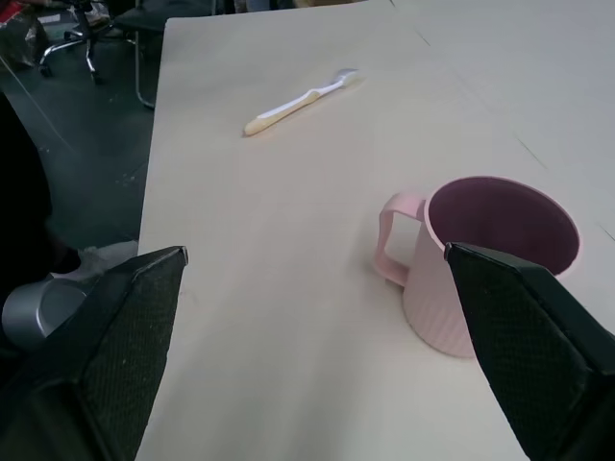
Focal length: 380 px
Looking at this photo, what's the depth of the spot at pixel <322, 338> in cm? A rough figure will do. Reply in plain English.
Around 26 cm.
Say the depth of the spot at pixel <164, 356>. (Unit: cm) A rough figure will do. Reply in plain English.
I'd say 9 cm.
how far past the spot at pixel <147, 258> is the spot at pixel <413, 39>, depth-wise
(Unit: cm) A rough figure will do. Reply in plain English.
By about 49 cm.
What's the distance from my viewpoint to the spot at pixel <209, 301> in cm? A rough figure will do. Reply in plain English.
Around 29 cm.
